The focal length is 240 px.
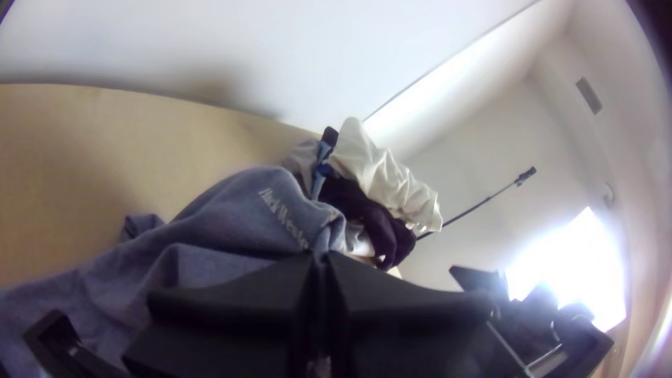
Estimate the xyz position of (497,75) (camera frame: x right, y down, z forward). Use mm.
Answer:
(996, -662, 954)

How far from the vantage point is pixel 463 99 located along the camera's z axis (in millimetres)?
1122

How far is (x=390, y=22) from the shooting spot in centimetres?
50.2

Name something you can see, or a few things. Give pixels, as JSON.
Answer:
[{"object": "t-shirt", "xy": [232, 210]}]

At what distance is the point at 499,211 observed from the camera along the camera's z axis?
1.25 meters

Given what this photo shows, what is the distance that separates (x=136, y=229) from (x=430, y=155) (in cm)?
172.2

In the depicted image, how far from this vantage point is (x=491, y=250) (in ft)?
4.14

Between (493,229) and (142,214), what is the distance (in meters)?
1.71

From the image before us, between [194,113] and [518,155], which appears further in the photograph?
[518,155]

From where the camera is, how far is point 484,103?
1271 mm

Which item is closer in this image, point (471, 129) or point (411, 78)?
point (411, 78)

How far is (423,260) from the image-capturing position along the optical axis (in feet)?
5.17

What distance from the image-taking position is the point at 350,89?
739 mm

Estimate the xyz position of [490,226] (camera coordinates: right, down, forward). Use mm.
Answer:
(1121, 215, 1285)

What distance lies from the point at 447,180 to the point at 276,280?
169.6cm

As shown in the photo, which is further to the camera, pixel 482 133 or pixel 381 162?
pixel 482 133

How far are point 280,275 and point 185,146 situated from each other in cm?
31.7

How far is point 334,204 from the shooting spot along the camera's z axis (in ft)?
1.43
